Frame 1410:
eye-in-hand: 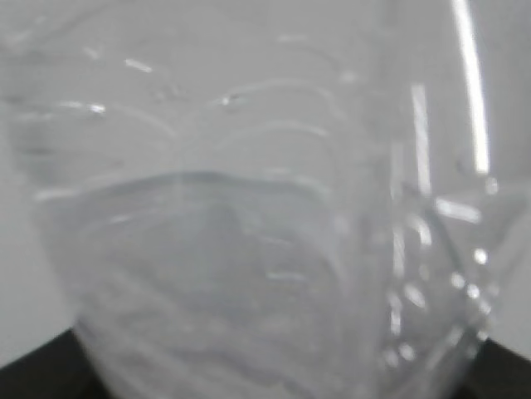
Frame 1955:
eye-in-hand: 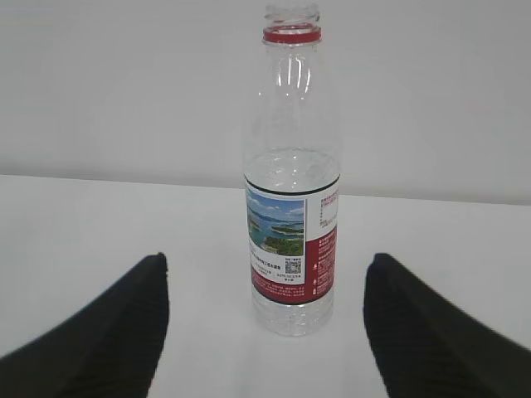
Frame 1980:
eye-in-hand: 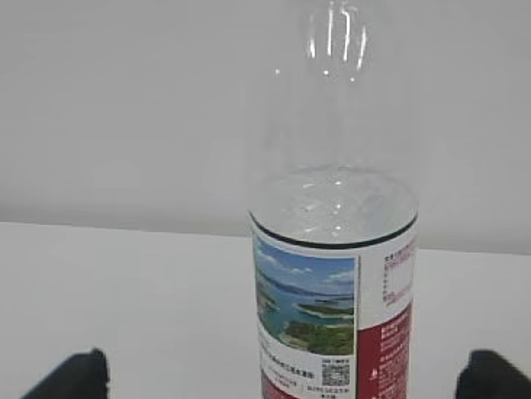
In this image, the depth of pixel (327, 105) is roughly 233 mm.
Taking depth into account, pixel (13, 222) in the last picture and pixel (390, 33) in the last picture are 304 mm apart.
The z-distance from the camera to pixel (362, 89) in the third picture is 236 mm.
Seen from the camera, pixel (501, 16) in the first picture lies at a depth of 311 mm.
